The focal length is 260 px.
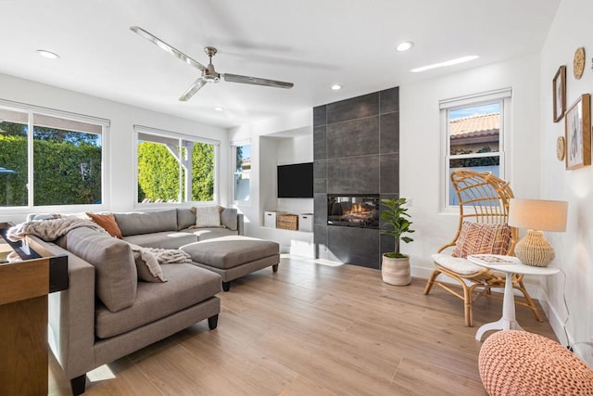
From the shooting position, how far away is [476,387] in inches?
62.5

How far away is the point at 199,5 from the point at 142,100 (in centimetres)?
289

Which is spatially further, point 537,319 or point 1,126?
point 1,126

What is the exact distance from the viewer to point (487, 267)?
1984 millimetres

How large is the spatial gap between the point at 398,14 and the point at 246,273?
10.3 ft

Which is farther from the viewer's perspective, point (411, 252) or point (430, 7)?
point (411, 252)

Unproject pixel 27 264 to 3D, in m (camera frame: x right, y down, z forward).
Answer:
(-1.39, 0.34, 1.36)

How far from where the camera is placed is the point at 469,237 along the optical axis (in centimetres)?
290

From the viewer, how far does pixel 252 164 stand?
5805 millimetres

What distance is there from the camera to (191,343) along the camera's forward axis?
2.05m

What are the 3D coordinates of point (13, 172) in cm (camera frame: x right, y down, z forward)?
(-384, -35, 356)

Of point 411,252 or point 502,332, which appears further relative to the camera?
point 411,252

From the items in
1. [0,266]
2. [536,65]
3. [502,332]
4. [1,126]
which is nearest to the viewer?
[0,266]

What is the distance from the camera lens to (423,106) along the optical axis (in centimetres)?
360

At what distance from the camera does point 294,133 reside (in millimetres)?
5457

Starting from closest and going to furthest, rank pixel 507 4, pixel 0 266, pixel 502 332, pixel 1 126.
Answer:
pixel 0 266, pixel 502 332, pixel 507 4, pixel 1 126

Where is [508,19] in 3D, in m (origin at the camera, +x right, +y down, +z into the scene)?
(1.87, -1.58, 2.32)

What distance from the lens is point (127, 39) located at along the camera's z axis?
2.61 m

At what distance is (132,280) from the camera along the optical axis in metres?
1.75

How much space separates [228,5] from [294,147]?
12.3 feet

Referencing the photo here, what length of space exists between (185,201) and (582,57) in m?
5.85

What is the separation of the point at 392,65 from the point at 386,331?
2908 mm

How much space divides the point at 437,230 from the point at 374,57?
7.56 feet
